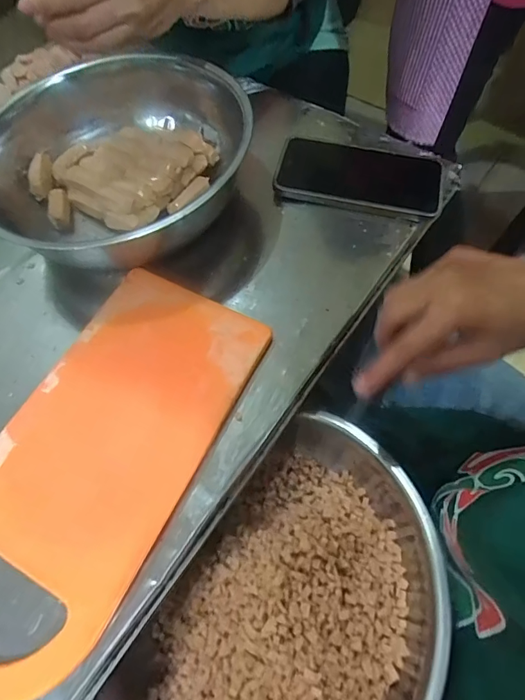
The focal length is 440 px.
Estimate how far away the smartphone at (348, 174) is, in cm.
45.9
